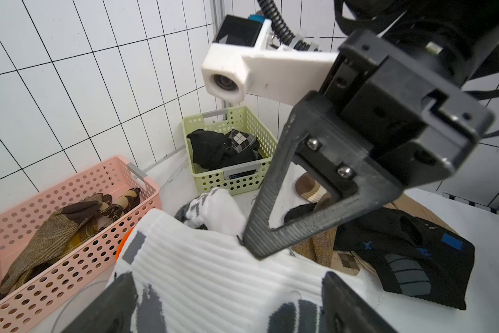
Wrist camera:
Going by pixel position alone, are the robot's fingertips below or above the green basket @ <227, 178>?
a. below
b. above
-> a.
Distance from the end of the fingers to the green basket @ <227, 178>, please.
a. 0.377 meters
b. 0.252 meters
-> a.
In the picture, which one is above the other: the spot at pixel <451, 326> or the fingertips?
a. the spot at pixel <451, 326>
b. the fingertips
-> b.
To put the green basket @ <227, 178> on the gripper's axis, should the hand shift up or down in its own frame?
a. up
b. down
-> b.
